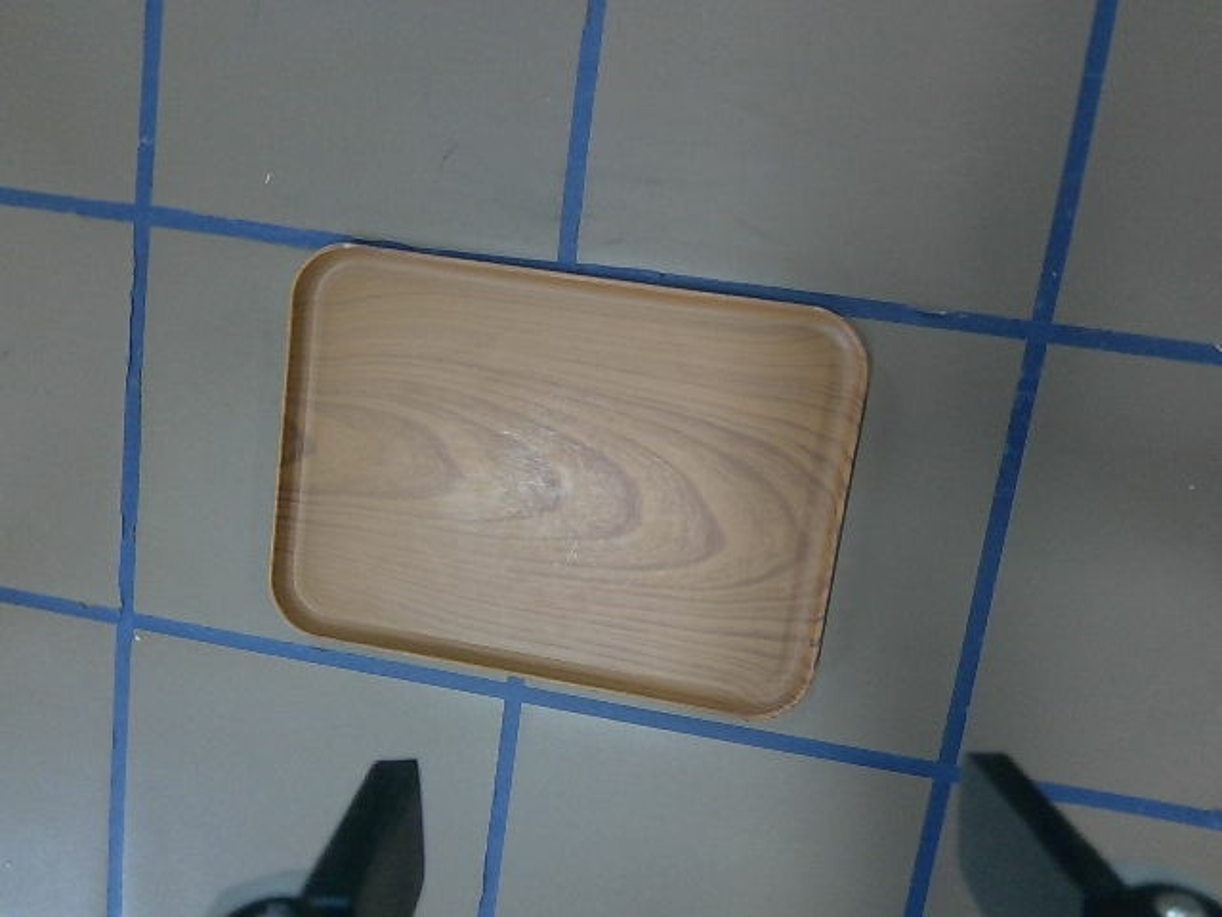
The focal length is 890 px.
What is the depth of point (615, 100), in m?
0.455
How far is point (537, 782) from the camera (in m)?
0.518
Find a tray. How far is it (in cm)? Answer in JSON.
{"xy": [564, 480], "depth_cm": 48.7}
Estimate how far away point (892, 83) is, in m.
0.436
